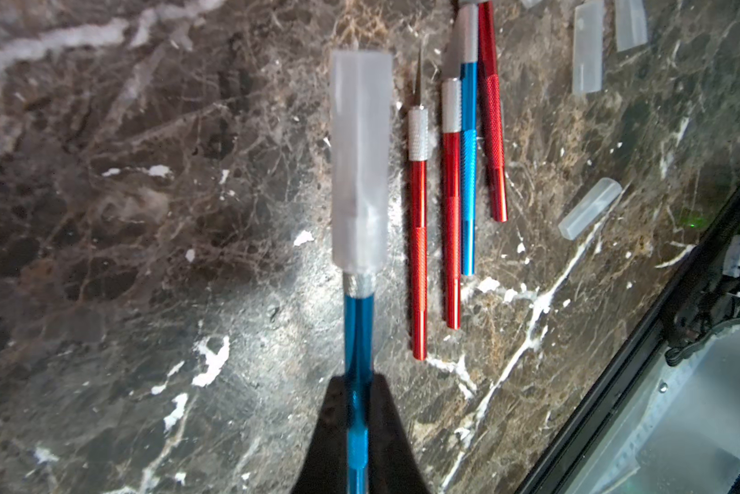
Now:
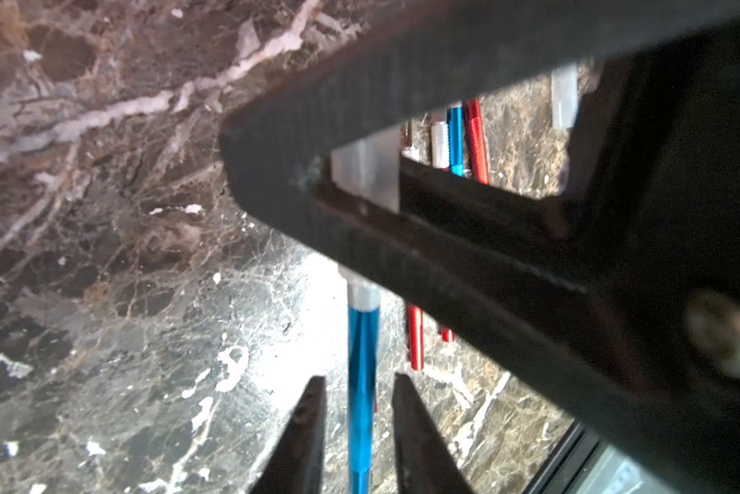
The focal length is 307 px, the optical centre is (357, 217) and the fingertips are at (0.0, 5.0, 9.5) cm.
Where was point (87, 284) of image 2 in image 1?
[24, 261]
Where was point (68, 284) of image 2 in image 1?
[0, 260]
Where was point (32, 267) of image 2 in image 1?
out of view
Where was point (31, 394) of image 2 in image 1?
out of view
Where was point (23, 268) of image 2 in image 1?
out of view
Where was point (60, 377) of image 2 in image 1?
out of view
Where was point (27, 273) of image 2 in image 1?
out of view
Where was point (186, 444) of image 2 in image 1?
[157, 446]
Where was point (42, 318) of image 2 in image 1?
out of view
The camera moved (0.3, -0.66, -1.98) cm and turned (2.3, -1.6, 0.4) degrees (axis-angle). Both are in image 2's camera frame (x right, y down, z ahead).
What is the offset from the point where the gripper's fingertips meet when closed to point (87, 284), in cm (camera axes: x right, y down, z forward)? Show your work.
Same point in image 1: (24, 261)
Lens distortion: small
With the camera's turn undone = (24, 261) rotated by (-2.3, 1.6, -0.4) degrees = (40, 274)
Shift in x = 40 - 87 = -47 px
Pixels from centre = 40 - 357 = -317 px
Depth = (focal length * move right - pixels from centre * move ahead) / shift = (307 * 0.3 - (-317) * (-1.98)) / (-47) = (92.1 - 627.66) / (-47) = -535.56 / (-47) = 11.4 cm
Right of the camera ≈ -10.1 cm
Down from the camera ≈ 2.3 cm
Offset = (right, down, depth) - fingertips = (-10.1, 2.3, 11.4) - (0.0, 5.0, 9.5) = (-10.1, -2.7, 1.9) cm
Between the fingers? no
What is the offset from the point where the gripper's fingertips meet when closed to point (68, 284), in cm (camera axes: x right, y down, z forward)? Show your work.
Same point in image 1: (0, 260)
Lens distortion: small
With the camera's turn undone = (0, 260) rotated by (-2.3, 1.6, -0.4) degrees = (18, 274)
Shift in x = 18 - 68 = -50 px
Pixels from centre = 18 - 357 = -339 px
Depth = (focal length * move right - pixels from centre * move ahead) / shift = (307 * 0.3 - (-339) * (-1.98)) / (-50) = (92.1 - 671.22) / (-50) = -579.12 / (-50) = 11.6 cm
Right of the camera ≈ -11.0 cm
Down from the camera ≈ 2.4 cm
Offset = (right, down, depth) - fingertips = (-11.0, 2.4, 11.6) - (0.0, 5.0, 9.5) = (-11.0, -2.6, 2.1) cm
Between the fingers? no
